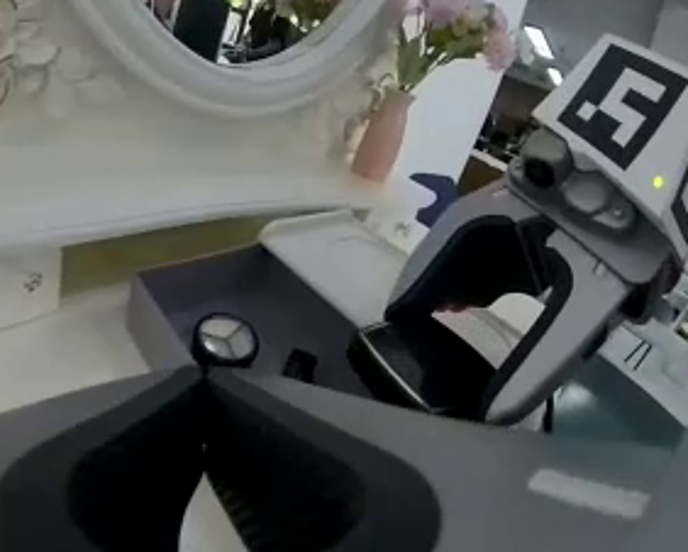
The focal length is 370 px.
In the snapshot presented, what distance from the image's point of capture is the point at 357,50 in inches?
17.05

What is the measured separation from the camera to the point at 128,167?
0.874 ft

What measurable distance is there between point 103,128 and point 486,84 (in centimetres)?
105.8

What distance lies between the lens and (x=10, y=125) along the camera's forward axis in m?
0.185

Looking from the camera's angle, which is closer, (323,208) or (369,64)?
(323,208)

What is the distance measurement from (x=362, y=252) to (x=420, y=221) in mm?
636

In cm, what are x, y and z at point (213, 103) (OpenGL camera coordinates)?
(-12.1, 16.9, -32.0)

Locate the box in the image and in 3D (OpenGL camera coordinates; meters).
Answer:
(198,294), at (-0.114, -0.018, -0.285)

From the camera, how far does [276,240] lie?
0.312m

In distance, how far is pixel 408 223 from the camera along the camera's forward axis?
0.590 metres

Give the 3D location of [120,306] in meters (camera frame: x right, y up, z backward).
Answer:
(-0.168, -0.030, -0.253)

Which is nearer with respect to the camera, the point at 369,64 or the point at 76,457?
the point at 76,457

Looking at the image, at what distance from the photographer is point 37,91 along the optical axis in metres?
0.188

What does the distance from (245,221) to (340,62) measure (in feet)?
0.831

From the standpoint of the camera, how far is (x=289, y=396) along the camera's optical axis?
0.092m

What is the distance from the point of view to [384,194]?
517 millimetres

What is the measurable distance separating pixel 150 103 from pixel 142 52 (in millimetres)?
53

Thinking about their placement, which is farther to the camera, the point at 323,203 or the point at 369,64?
the point at 369,64
